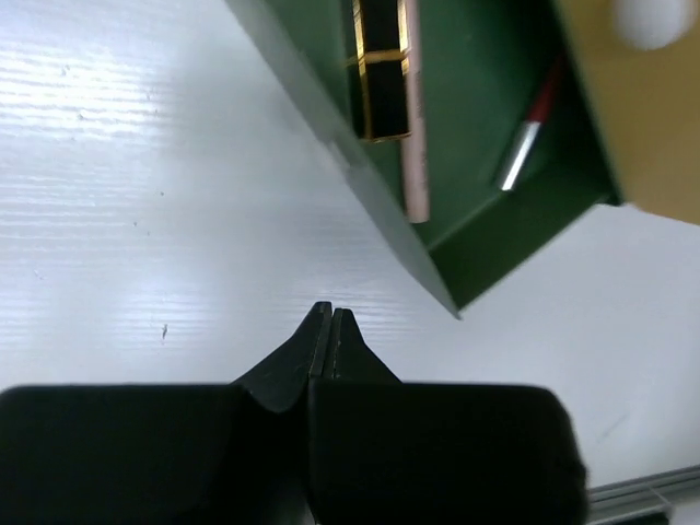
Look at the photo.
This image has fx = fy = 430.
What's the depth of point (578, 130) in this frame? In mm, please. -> 252 millimetres
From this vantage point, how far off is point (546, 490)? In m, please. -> 0.029 metres
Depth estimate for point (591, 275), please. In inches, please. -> 12.3 inches
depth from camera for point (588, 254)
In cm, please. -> 30.4 centimetres
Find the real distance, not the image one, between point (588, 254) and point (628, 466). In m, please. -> 0.258 metres
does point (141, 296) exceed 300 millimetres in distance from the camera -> no
